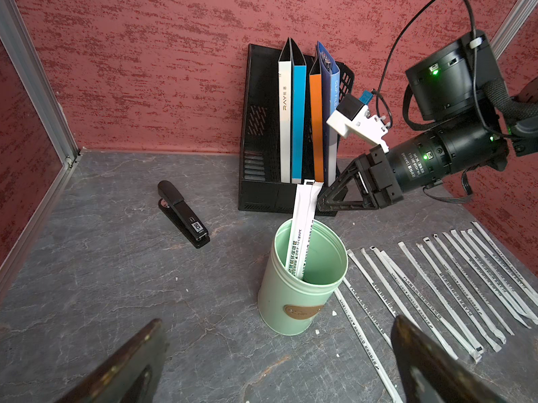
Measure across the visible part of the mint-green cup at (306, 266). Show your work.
True size ≈ 18.2 cm
Edge pixels: (288, 335), (319, 221)
Size in pixels = √((319 - 288)² + (335 - 221)²) = 118 px
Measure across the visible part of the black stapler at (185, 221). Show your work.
True size ≈ 14.8 cm
Edge pixels: (158, 185), (203, 245)
Size in pixels = √((203 - 158)² + (245 - 185)²) = 75 px
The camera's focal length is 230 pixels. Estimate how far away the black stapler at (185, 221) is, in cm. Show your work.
Depth = focal length × true size / size in pixels = 230 × 14.8 / 75 = 45.4 cm
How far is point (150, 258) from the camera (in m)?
0.417
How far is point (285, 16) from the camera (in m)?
0.521
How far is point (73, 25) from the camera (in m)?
0.449
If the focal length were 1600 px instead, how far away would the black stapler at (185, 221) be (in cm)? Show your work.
Depth = focal length × true size / size in pixels = 1600 × 14.8 / 75 = 315.7 cm
